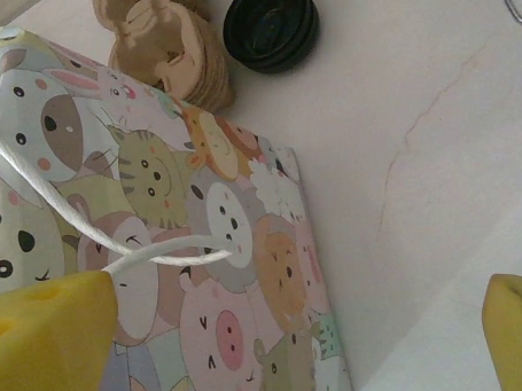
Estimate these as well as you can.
fingertip-to-loose black lid lateral offset ... 1 inch left
the loose black lid offset from fingertips along pointing direction ... 14 inches
